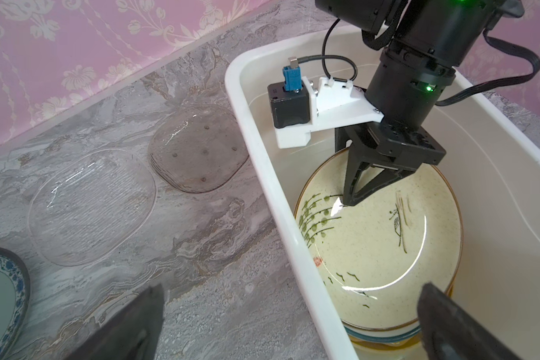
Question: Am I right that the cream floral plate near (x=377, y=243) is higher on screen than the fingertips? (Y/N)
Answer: Y.

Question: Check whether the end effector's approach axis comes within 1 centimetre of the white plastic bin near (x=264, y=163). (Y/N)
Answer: N.

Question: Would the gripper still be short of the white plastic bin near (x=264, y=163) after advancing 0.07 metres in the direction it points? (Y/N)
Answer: Y.

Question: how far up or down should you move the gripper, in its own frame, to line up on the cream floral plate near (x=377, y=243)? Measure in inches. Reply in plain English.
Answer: The TCP, moving up or down in the gripper's own frame to center on the cream floral plate near (x=377, y=243), needs to go 4.9 inches down.

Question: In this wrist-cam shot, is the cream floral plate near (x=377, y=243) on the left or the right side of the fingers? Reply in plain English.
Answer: The cream floral plate near (x=377, y=243) is positioned to the gripper's right.

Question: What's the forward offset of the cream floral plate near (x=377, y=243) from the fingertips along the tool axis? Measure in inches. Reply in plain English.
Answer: The axial distance from the jaws to the cream floral plate near (x=377, y=243) is 5.8 inches.

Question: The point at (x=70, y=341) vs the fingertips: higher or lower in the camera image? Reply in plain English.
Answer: In the camera image, the point at (x=70, y=341) appears lower than the fingertips.

